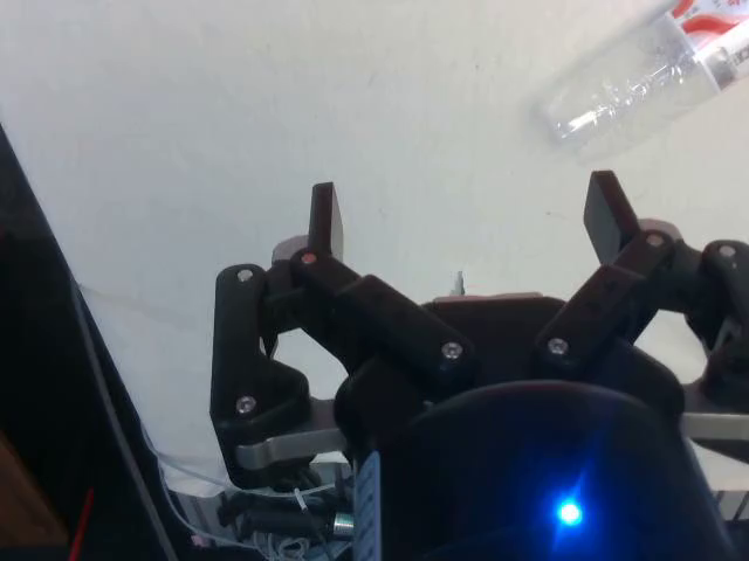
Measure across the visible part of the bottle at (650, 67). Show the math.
True size ≈ 7.2 cm
Opposite edges: (630, 34), (680, 115)
Apparent size = sqrt((680 - 630)^2 + (115 - 34)^2) = 95 px
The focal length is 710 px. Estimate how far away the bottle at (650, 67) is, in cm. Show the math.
Distance from the camera = focal length * true size / apparent size = 710 * 7.2 / 95 = 53.8 cm
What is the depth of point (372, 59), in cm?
54.9
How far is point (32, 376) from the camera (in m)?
1.25
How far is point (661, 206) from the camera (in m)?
0.65
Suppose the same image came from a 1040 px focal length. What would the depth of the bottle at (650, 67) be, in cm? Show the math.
Distance from the camera = focal length * true size / apparent size = 1040 * 7.2 / 95 = 78.8 cm
